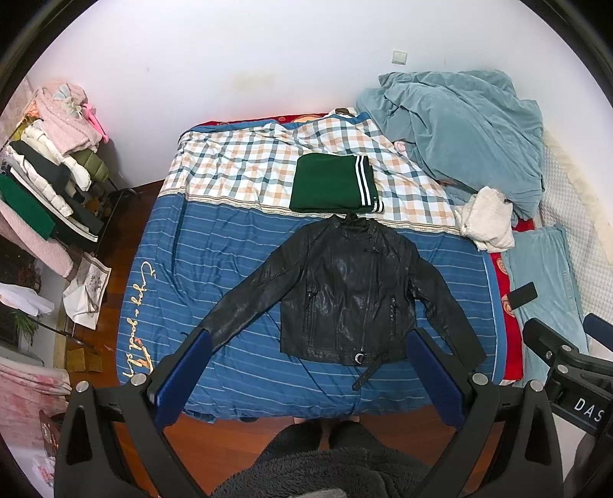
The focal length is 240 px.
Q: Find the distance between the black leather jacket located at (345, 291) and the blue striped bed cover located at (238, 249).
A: My estimate is 15.1 in.
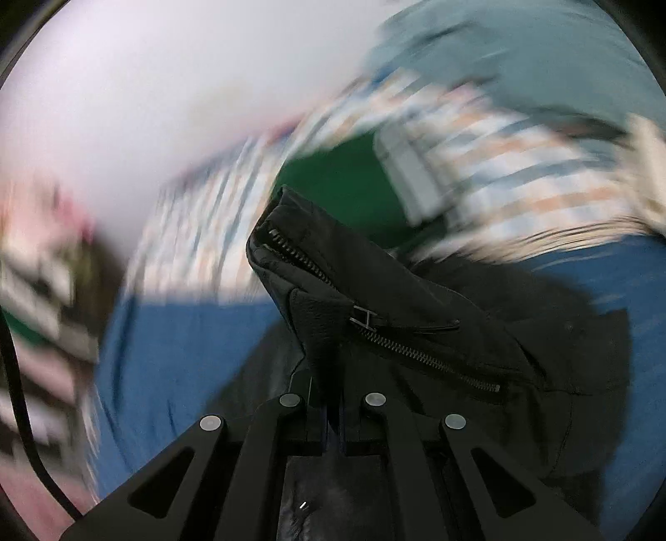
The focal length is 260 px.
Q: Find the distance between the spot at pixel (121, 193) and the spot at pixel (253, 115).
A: My estimate is 29.5 in.
